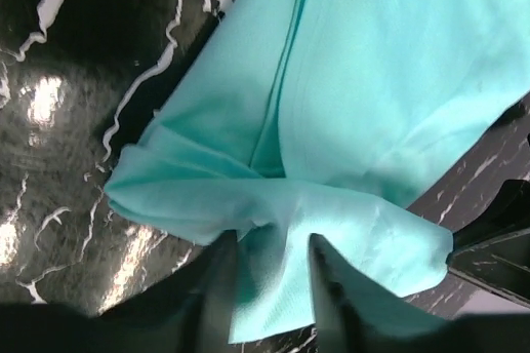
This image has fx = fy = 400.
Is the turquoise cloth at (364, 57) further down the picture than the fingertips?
No

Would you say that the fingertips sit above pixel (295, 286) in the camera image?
Yes

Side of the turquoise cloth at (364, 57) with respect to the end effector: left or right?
Right

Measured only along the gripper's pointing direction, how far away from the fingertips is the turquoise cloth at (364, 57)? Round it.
10 cm

